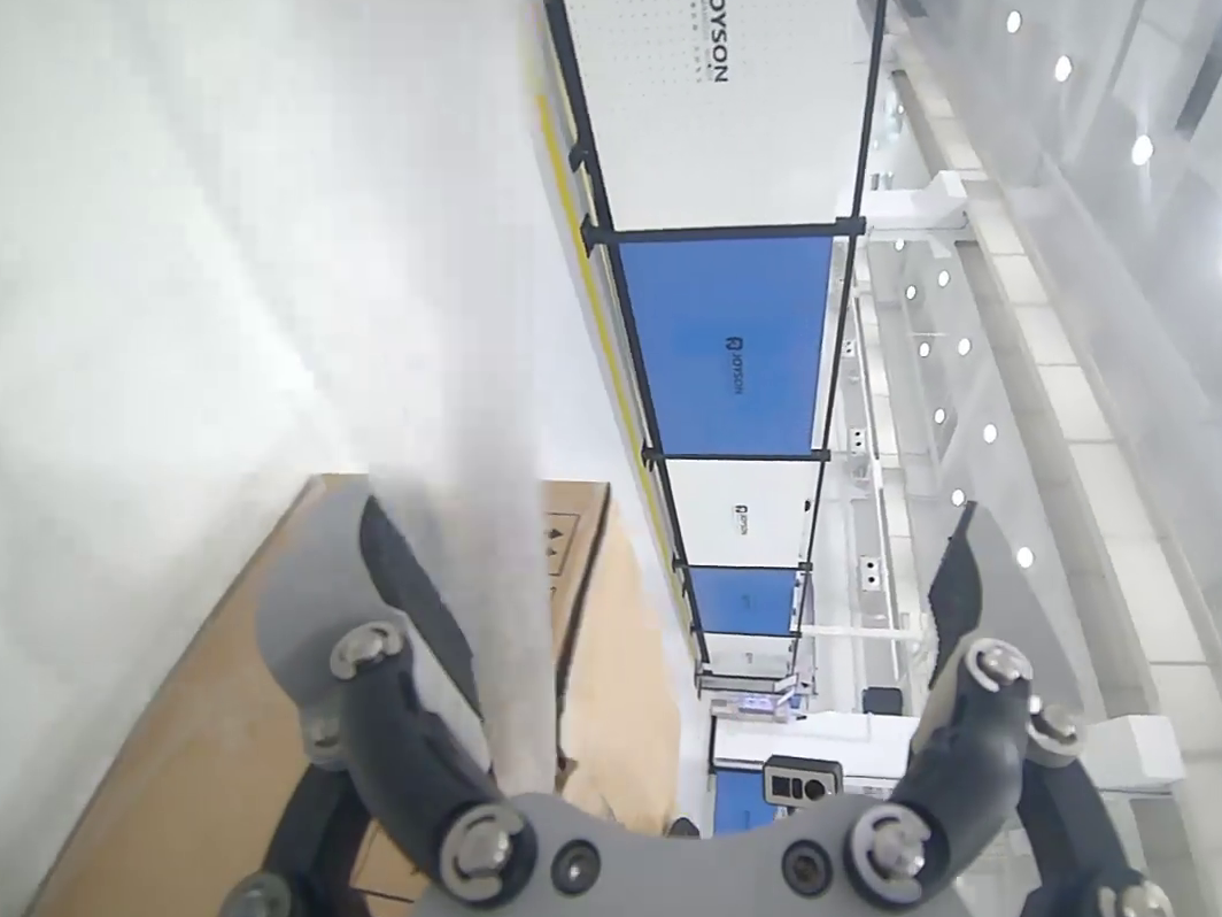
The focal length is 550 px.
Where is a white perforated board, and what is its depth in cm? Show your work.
Position in the image: (755, 141)
Edges: (575, 52), (867, 46)
Apparent span = √((867 − 575)² + (52 − 46)²) = 292 px
Real span ≈ 90.6 cm
Depth = focal length × real span ÷ apparent span = 550 × 90.6 ÷ 292 = 170.7 cm
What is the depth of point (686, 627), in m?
4.41
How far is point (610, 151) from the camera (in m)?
1.91
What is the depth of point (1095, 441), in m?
4.90
